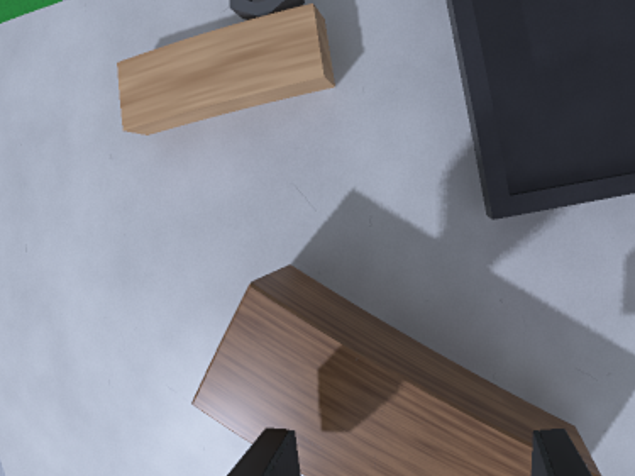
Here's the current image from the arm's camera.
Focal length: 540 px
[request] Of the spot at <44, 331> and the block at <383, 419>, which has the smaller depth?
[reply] the block at <383, 419>
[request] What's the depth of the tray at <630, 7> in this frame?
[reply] 16.0 centimeters
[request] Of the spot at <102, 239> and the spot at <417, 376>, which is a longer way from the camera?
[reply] the spot at <102, 239>
